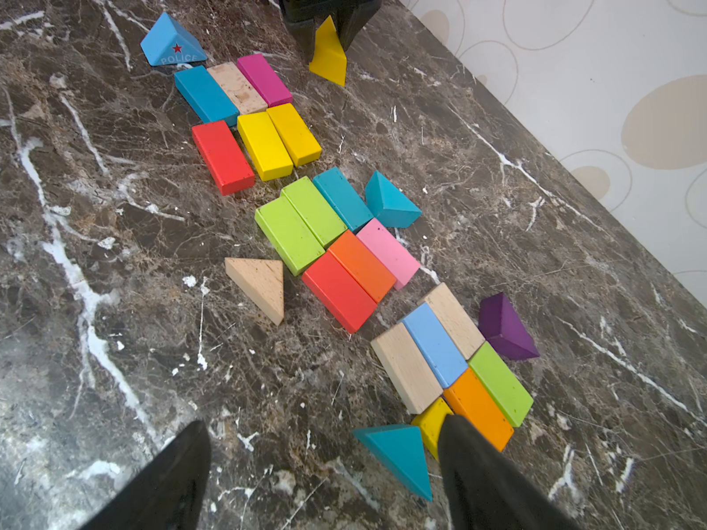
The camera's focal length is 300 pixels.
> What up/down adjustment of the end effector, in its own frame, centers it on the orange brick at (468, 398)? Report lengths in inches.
Down: 4.3 in
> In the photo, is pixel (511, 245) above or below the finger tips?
Above
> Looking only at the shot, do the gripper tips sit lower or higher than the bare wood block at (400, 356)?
Lower
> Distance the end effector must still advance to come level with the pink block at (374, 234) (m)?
About 0.190 m
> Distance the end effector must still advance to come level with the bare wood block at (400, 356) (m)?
About 0.117 m
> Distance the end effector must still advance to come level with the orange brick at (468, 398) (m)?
About 0.105 m
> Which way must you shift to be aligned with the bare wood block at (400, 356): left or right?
Right
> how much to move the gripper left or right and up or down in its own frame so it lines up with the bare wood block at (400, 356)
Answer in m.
Right: 0.056 m, down: 0.078 m
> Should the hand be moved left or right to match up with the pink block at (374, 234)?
Right
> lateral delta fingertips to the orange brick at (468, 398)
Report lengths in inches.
Right: 4.4 in
